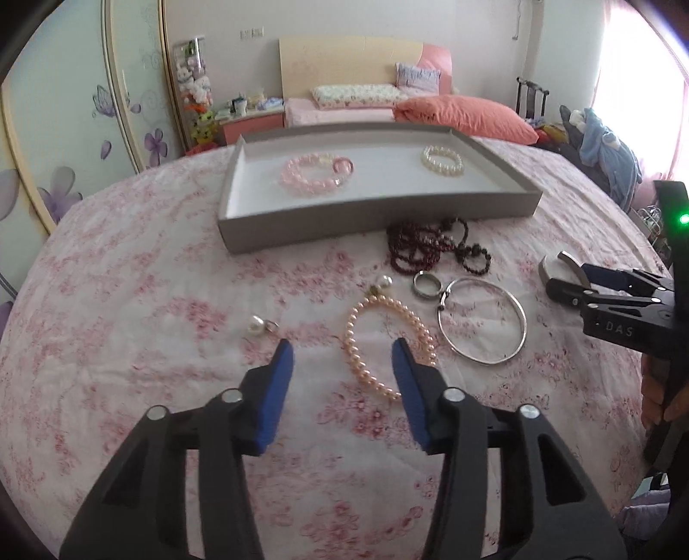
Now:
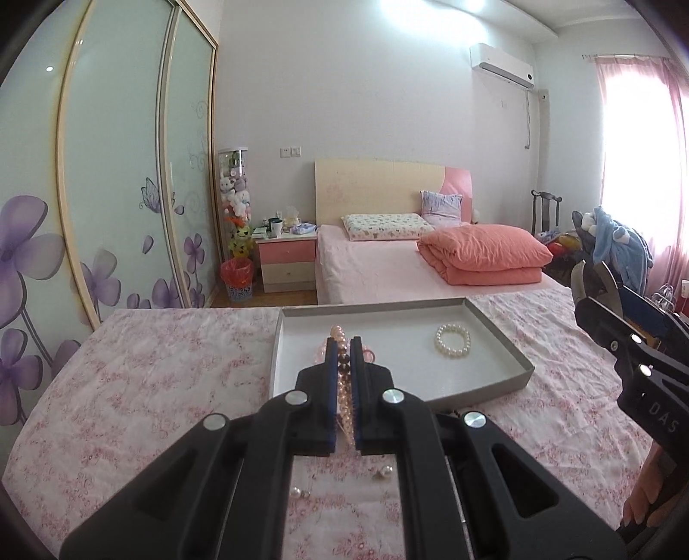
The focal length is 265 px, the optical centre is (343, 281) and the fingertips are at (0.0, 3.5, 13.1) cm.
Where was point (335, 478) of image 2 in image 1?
[312, 300]
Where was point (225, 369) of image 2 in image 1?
[177, 206]
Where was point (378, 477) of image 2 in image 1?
[372, 294]
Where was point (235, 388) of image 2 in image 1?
[186, 219]
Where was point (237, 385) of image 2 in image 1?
[189, 216]
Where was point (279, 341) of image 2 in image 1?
[239, 163]
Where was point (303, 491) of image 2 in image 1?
[267, 322]
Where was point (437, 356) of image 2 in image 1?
[427, 173]
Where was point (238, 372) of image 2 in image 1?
[191, 204]
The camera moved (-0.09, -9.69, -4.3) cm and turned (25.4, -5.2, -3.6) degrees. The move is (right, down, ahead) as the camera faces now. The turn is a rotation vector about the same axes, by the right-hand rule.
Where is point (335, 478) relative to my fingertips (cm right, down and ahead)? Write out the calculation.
Match in image 1: (312, 300)
Lens distortion: too large to triangulate
Depth: about 19.3 cm
Right of the camera: about -0.7 cm
Down from the camera: about 18.1 cm
From the fingertips = (right, down, depth) - fingertips = (-0.7, 18.1, 19.3) - (0.0, 3.5, 13.1) = (-0.7, 14.6, 6.2) cm
Between the fingers? no
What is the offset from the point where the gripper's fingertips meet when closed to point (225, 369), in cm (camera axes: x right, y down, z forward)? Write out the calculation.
Match in image 1: (177, 206)
Lens distortion: too large to triangulate
Depth: about 32.1 cm
Right of the camera: about -16.0 cm
Down from the camera: about 12.1 cm
From the fingertips = (right, down, depth) - fingertips = (-16.0, 12.1, 32.1) - (0.0, 3.5, 13.1) = (-16.0, 8.6, 19.0) cm
Between the fingers? no
